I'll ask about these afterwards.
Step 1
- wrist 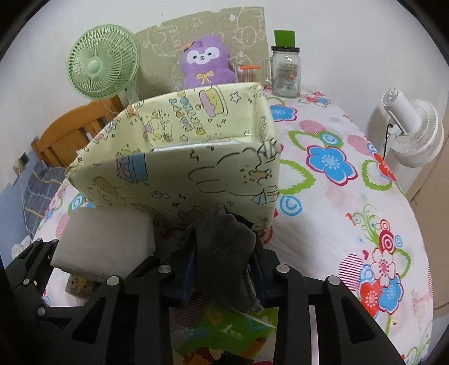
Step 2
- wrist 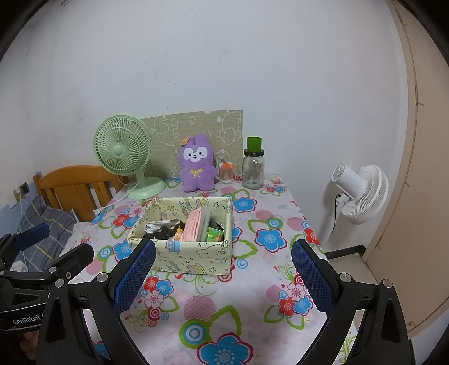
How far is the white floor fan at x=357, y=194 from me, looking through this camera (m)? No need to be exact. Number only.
0.57
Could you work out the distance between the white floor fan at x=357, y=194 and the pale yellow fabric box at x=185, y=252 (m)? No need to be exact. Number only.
0.71
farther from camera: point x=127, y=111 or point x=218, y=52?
point x=127, y=111
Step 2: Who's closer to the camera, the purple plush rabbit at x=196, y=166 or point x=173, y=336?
point x=173, y=336
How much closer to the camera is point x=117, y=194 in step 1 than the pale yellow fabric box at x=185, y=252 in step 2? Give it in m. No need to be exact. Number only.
0.15
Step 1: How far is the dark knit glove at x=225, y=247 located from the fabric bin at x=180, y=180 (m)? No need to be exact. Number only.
0.05
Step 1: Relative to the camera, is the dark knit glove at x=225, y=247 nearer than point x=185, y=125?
Yes
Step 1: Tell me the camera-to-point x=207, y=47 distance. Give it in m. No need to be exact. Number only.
0.34
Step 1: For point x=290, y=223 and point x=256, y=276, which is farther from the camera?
point x=290, y=223
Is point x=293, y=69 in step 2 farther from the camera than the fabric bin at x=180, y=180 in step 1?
Yes
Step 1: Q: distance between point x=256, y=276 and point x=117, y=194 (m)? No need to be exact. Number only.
0.13
